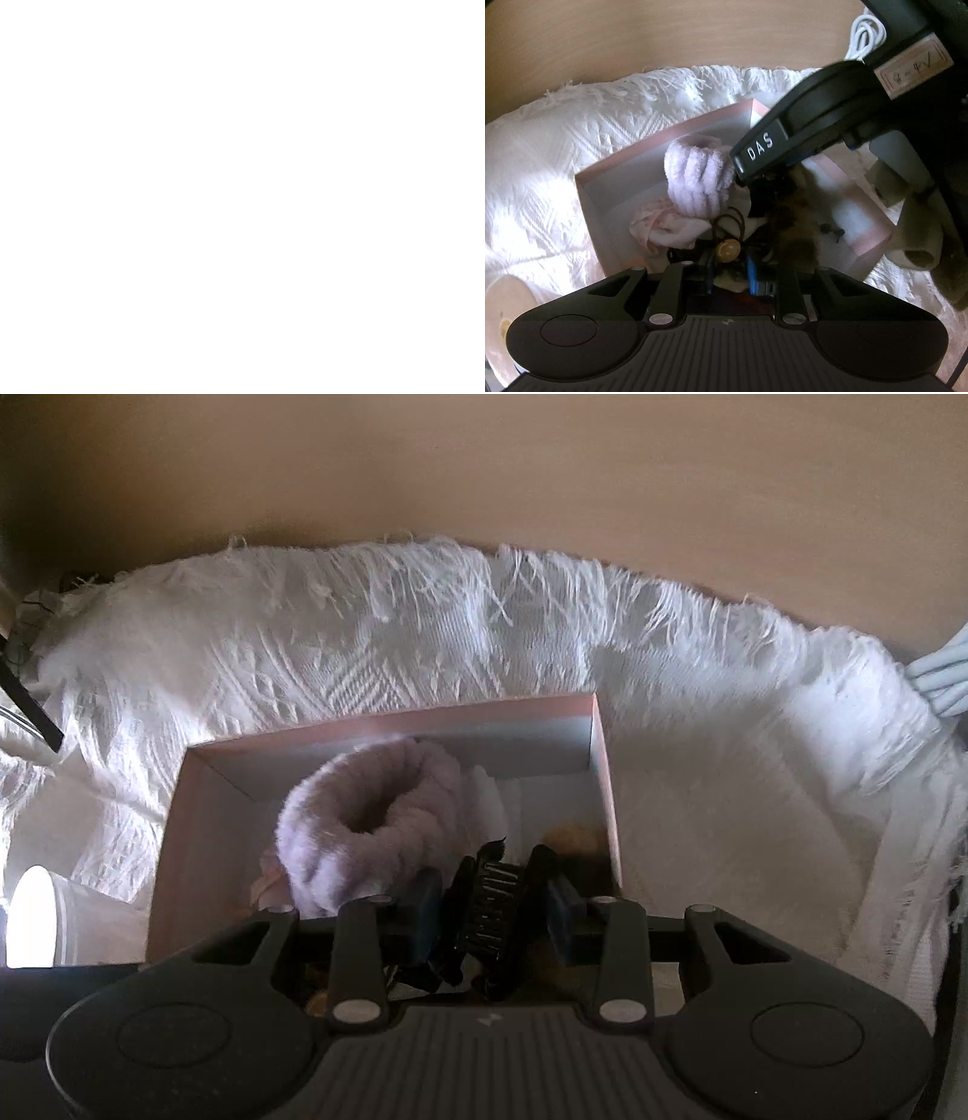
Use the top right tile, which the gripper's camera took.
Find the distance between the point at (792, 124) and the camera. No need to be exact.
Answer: ~11cm
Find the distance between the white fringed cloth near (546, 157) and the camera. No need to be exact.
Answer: ~18cm
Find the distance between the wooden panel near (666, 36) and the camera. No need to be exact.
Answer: ~19cm
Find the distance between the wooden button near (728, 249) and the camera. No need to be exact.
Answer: ~13cm
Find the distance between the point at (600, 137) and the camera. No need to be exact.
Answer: ~19cm
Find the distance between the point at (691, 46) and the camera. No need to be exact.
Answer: ~22cm
